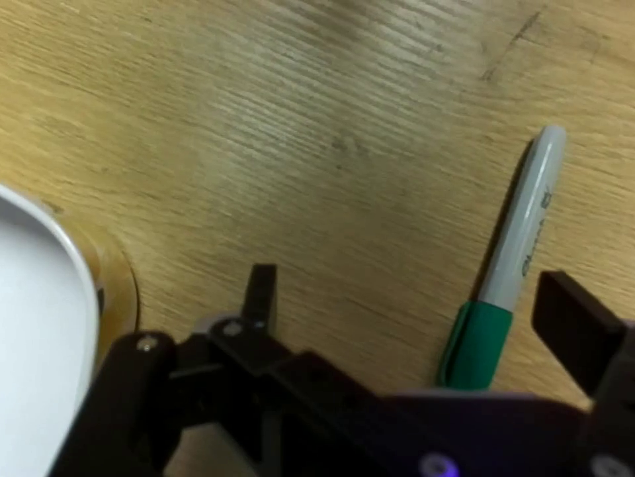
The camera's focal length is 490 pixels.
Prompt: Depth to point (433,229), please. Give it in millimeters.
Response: 228 mm

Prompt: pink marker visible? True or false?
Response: False

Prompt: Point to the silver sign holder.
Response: The camera can't see the silver sign holder from here.

